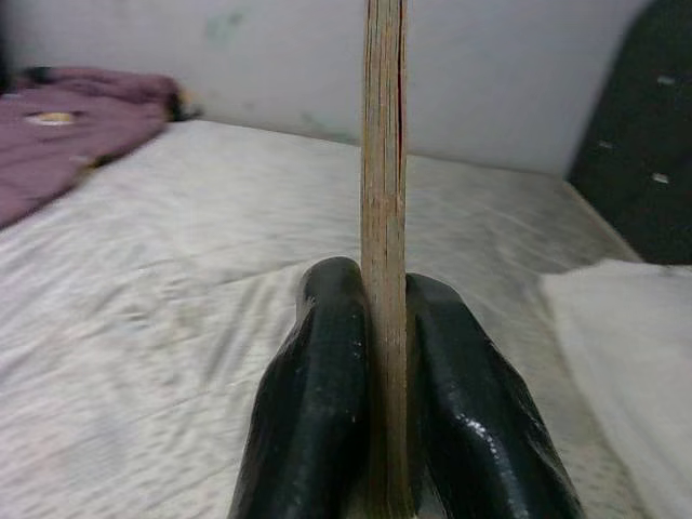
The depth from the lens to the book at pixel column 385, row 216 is 8.0 centimeters.
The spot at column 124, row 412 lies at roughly 48.3 centimeters from the camera.
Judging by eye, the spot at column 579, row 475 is 49.6 centimeters from the camera.
